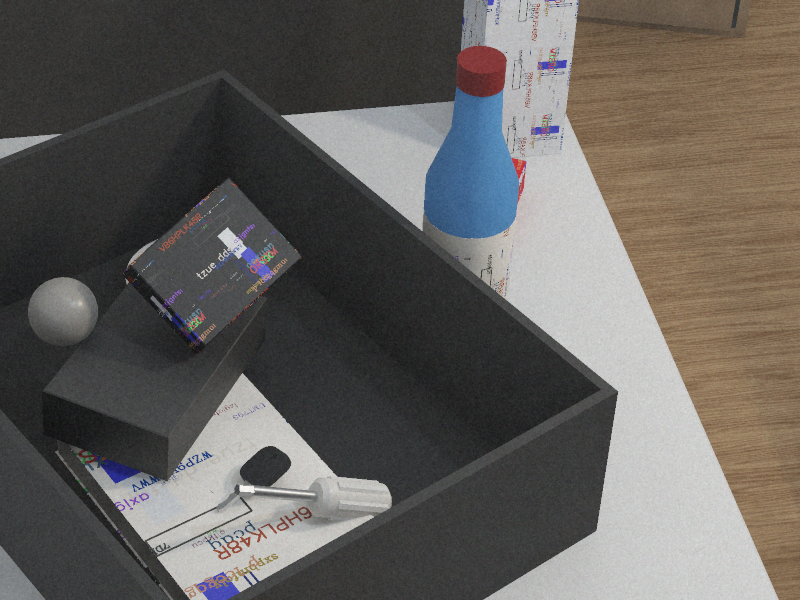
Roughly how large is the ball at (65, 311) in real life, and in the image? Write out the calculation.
Real size ≈ 4.2 cm
Endpoints: (28, 311), (97, 311)
Size in the image = 97 − 28 = 69 px
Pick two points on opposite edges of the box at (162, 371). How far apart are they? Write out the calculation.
Real size ≈ 9.3 cm
Endpoints: (95, 324), (216, 408)
Size in the image = √((216 − 95)² + (408 − 324)²) = 147 px
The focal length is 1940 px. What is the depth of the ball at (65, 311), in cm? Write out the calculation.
Distance = focal length × real size ÷ size in the image = 1940 × 4.2 ÷ 69 = 118.1 cm
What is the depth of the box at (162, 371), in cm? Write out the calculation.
Distance = focal length × real size ÷ size in the image = 1940 × 9.3 ÷ 147 = 122.7 cm
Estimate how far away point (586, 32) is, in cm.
271.2
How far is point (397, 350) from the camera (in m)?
1.301
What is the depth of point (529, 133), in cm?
147.6
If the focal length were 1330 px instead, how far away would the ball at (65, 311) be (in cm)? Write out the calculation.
Distance = focal length × real size ÷ size in the image = 1330 × 4.2 ÷ 69 = 81.0 cm
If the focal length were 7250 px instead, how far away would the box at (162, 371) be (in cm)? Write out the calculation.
Distance = focal length × real size ÷ size in the image = 7250 × 9.3 ÷ 147 = 458.7 cm
